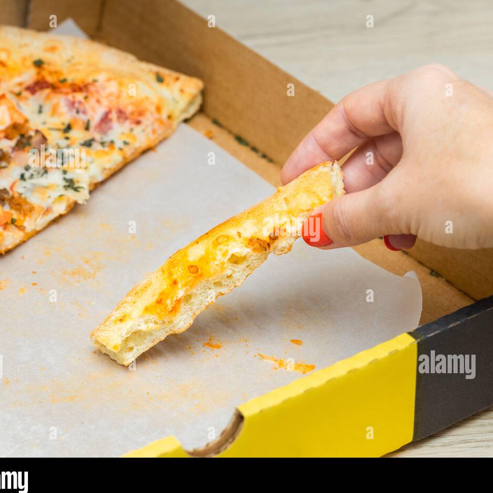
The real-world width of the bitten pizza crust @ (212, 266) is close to 2.7cm.
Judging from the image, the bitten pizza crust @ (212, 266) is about 13.5cm long.
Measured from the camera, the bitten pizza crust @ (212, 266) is 57.9cm away.
